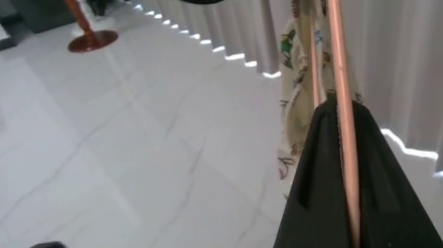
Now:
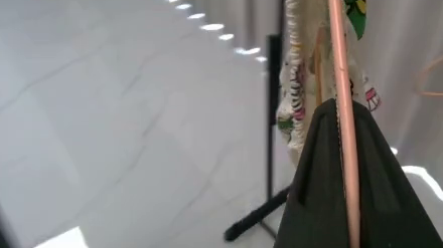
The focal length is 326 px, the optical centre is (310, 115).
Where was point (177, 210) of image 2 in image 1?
[231, 243]
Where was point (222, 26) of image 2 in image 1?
[243, 55]
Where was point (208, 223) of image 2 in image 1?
out of view
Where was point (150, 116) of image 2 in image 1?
[192, 154]
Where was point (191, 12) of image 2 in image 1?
[214, 46]
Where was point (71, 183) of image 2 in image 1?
[131, 228]
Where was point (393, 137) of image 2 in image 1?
[433, 142]
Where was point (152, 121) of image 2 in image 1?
[195, 159]
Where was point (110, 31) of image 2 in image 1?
[145, 77]
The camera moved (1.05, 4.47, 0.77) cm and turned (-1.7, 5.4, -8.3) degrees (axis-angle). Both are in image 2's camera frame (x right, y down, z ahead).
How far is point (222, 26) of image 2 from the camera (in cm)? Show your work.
In image 1: (243, 55)
Lens distortion: small
With the camera's turn undone = (243, 55) rotated by (1.7, -5.4, 8.3) degrees = (220, 32)
Shift in y = 32 - 26 = 6 px, too small to triangulate
Depth ~ 216.5 cm
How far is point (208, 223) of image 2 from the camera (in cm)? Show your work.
In image 1: out of view, so can't triangulate
Depth ~ 120.1 cm
